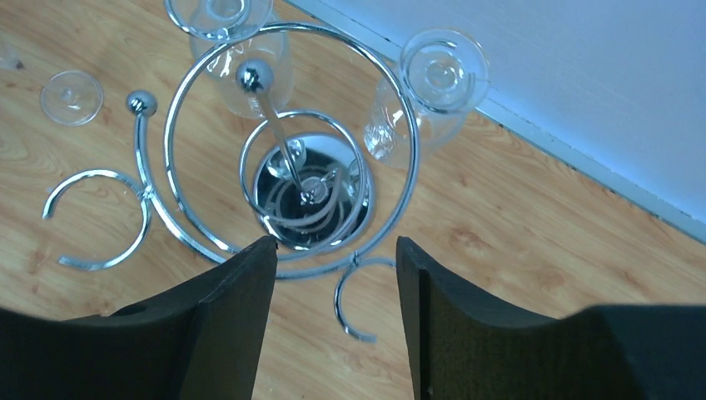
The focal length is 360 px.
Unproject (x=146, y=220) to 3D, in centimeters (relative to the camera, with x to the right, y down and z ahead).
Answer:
(-22.9, 2.5, 40.0)

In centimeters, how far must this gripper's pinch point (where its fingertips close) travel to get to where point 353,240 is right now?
27.2

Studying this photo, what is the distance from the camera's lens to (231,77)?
0.238 metres

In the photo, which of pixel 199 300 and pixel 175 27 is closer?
pixel 199 300

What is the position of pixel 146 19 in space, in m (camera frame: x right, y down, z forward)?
(-0.254, -0.222, 0.443)

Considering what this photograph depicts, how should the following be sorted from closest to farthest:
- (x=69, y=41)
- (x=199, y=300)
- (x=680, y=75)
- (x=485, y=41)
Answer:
(x=199, y=300) → (x=680, y=75) → (x=485, y=41) → (x=69, y=41)

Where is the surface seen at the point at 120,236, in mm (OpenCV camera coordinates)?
(-263, 44, 407)

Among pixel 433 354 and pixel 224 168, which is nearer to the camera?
pixel 433 354

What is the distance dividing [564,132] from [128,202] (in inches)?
21.63

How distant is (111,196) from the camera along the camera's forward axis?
0.413m

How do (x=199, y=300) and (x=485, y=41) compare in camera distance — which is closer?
(x=199, y=300)

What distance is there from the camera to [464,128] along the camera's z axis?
45.8cm

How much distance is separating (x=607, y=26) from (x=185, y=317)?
1.275 ft

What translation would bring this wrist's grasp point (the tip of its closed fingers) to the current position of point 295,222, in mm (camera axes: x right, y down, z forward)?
(-56, 8, 260)

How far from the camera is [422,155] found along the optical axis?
1.474 ft

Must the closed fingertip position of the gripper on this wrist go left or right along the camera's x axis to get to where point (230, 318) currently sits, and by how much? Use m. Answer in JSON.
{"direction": "left", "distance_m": 0.025}

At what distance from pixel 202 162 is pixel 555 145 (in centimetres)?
45.4

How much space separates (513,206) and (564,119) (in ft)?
0.410

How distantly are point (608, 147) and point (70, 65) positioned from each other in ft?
2.203

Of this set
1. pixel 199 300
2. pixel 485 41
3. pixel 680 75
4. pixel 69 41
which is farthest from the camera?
pixel 69 41

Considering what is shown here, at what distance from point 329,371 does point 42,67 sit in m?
0.493

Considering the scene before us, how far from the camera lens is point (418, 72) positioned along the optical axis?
0.210 metres

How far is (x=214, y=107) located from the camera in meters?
0.435

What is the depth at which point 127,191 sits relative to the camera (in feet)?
1.360

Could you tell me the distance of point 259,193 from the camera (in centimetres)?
41.7

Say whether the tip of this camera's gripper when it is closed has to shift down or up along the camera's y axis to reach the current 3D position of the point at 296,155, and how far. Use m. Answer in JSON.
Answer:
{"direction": "up", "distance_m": 0.070}

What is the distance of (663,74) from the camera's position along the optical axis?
0.322 metres
